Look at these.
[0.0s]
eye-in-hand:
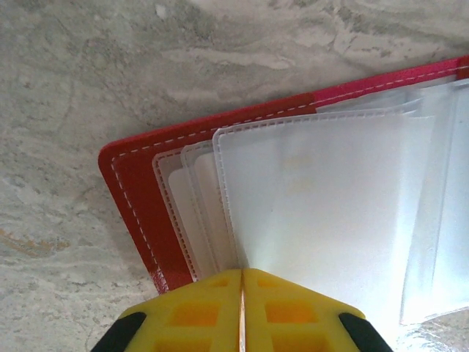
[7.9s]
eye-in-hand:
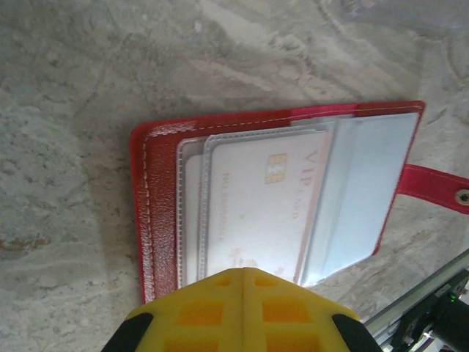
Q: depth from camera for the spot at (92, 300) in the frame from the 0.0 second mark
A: The picture puts the spot at (92, 300) in the frame from the 0.0 second mark at a depth of 9.9 centimetres.
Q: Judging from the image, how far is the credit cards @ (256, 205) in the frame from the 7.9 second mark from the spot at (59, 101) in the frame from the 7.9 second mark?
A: The credit cards @ (256, 205) in the frame from the 7.9 second mark and the spot at (59, 101) in the frame from the 7.9 second mark are 7.1 centimetres apart.
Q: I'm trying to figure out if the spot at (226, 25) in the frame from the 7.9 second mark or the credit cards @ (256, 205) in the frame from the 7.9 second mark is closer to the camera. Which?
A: Between the spot at (226, 25) in the frame from the 7.9 second mark and the credit cards @ (256, 205) in the frame from the 7.9 second mark, the one that comes first in depth is the spot at (226, 25) in the frame from the 7.9 second mark.
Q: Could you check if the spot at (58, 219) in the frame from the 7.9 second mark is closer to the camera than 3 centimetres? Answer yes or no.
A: no
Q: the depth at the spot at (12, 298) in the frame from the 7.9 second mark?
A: The camera sees the spot at (12, 298) in the frame from the 7.9 second mark at a depth of 8.0 centimetres.
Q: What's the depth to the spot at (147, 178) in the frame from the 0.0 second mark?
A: Seen from the camera, the spot at (147, 178) in the frame from the 0.0 second mark lies at a depth of 7.8 centimetres.
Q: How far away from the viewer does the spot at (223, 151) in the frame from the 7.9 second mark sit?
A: The picture puts the spot at (223, 151) in the frame from the 7.9 second mark at a depth of 9.2 centimetres.
